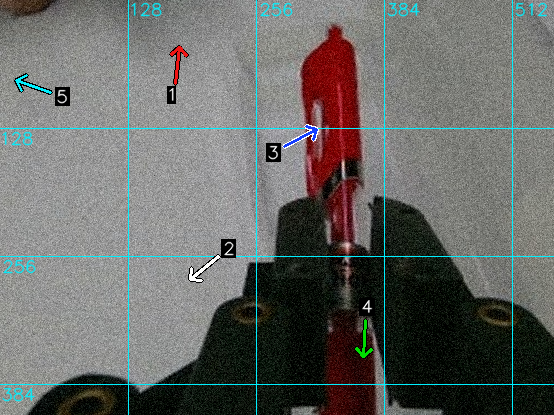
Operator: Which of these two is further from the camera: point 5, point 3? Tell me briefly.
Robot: Between point 5 and point 3, the object deeper in the scene is point 5.
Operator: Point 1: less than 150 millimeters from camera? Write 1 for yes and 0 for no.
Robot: 0
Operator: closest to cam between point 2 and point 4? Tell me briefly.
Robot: Looking at point 2 and point 4, the camera sits closer to point 4.
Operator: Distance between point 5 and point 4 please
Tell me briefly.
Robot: The segment joining point 5 and point 4 has a length of 293 millimeters.
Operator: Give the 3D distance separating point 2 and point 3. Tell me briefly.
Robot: Straight-line distance, point 2 to point 3: 104 millimeters.
